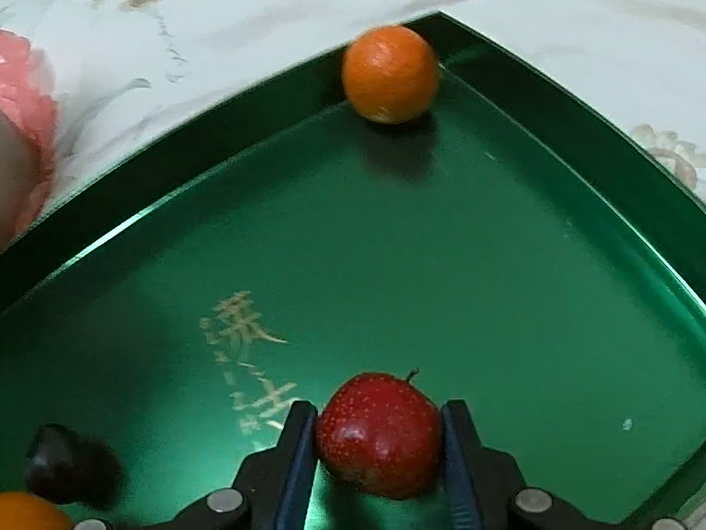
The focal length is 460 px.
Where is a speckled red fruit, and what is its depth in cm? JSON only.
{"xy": [380, 427], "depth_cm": 10.2}
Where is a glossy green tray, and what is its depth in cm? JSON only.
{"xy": [500, 246], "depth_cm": 16.1}
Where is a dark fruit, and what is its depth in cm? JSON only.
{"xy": [69, 469], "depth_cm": 12.1}
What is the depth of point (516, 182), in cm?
17.3
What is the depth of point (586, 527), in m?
0.069
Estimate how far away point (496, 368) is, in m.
0.139
